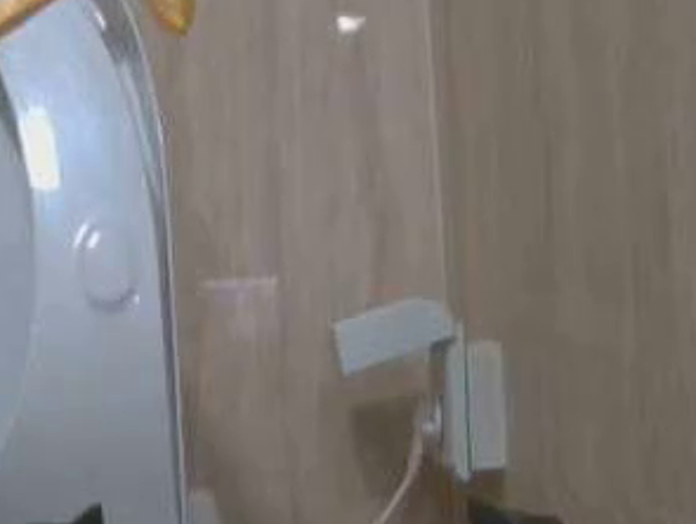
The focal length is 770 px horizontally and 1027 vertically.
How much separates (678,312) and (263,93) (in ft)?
1.648

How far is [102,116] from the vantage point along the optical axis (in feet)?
1.652

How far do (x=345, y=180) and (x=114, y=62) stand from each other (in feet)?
1.114

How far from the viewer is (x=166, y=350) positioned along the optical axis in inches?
17.67

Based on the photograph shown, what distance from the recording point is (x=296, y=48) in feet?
2.770

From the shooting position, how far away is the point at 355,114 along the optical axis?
0.836 m

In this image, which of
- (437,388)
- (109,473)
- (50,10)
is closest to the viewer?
(109,473)

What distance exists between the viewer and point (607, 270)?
1.677 ft

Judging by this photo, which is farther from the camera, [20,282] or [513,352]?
[513,352]

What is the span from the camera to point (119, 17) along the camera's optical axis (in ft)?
1.770

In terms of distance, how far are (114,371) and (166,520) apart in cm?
7.2

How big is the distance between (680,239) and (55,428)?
35.9cm

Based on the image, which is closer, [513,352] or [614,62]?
[614,62]

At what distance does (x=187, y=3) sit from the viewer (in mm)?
563

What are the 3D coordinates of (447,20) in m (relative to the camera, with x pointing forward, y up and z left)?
(0.799, 0.184, -0.097)

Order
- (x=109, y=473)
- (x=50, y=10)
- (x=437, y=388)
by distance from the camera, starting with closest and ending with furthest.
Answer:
(x=109, y=473) → (x=50, y=10) → (x=437, y=388)

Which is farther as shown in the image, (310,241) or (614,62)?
(310,241)

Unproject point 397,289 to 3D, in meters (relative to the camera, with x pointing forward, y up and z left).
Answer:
(0.814, -0.021, -0.049)

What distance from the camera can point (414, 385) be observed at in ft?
2.634

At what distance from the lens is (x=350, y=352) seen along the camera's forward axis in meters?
0.697

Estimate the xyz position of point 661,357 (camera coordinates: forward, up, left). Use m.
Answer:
(0.458, -0.041, -0.177)

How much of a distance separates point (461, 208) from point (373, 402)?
17.4cm

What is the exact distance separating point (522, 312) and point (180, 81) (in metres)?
0.416
